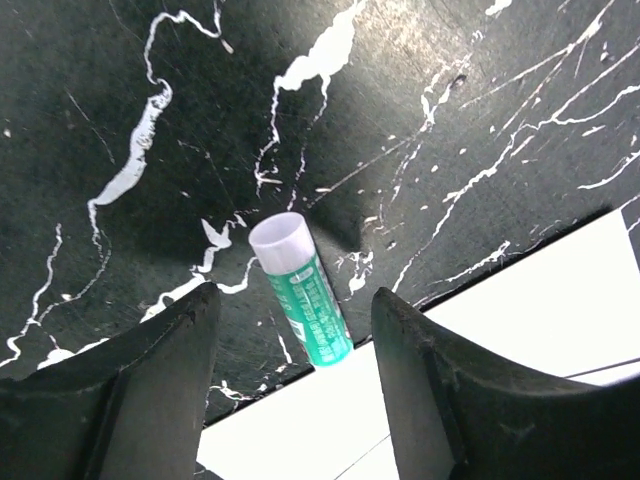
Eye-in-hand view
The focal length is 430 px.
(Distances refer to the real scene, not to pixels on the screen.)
[INFO] measured distance the spot at x=297, y=362 to the spot at x=234, y=209: 7.9 centimeters.
[INFO] foreground pick, the spot at x=400, y=428 vs the spot at x=234, y=209: The spot at x=400, y=428.
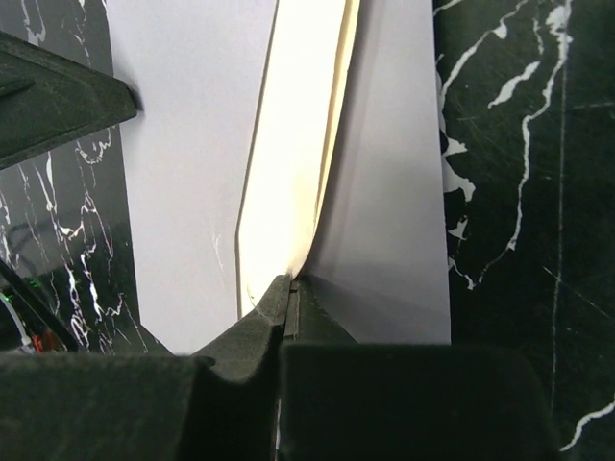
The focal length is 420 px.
[INFO] measured distance the spot at x=25, y=295 to the spot at x=144, y=246: 27.5 centimeters.
[INFO] foreground pick, the spot at x=144, y=246 vs the spot at x=28, y=66: The spot at x=28, y=66.
